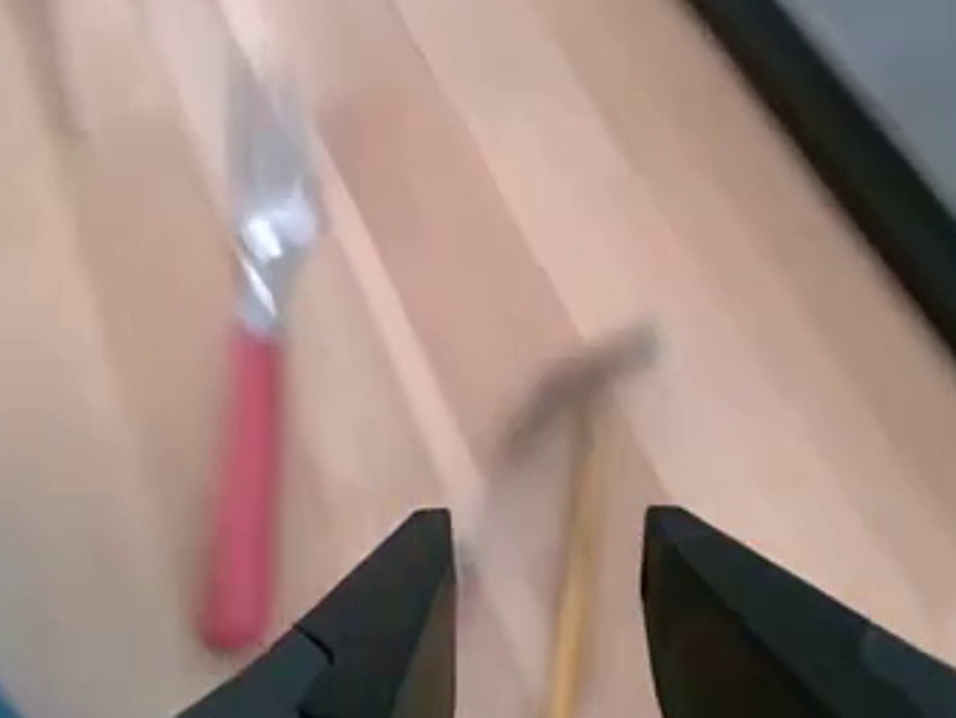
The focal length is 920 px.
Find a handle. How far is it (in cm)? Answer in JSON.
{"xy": [239, 583], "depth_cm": 25.8}
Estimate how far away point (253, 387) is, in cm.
28.4
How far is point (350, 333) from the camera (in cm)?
29.7
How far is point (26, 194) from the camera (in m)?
0.330
